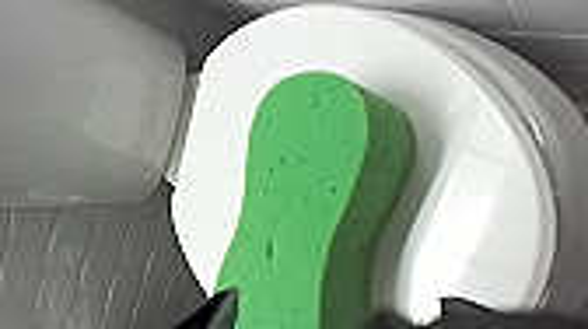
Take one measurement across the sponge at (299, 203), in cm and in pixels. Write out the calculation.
Real span ≈ 11.3 cm
Endpoints: (247, 192), (384, 222)
Span in pixels = √((384 - 247)² + (222 - 192)²) = 140 px
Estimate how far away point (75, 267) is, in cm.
74.5
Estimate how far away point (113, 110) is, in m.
0.510
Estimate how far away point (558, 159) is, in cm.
17.9
